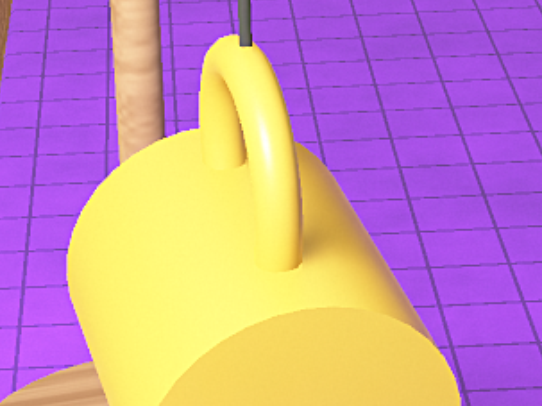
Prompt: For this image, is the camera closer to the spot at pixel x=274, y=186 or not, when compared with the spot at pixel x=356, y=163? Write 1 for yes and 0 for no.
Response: 1

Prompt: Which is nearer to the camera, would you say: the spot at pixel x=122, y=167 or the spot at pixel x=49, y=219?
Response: the spot at pixel x=122, y=167

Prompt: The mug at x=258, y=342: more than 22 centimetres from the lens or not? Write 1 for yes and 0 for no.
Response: 1

